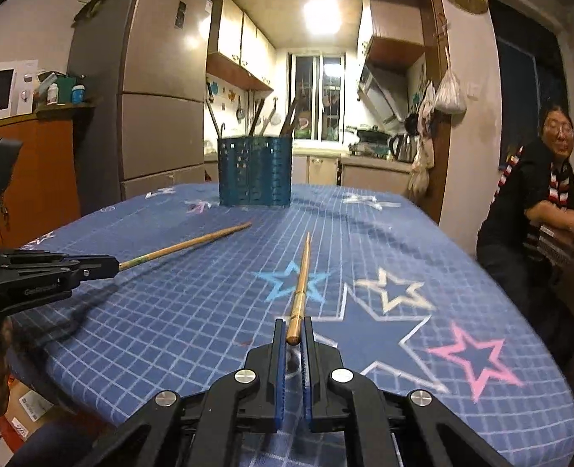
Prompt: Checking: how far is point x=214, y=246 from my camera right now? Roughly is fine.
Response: ~0.3 metres.

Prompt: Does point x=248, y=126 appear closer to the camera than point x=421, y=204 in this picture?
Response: No.

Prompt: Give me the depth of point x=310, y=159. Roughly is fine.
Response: ~3.0 metres.

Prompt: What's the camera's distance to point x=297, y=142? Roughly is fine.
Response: ~3.5 metres.

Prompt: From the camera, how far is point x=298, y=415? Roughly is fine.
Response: ~0.1 metres.

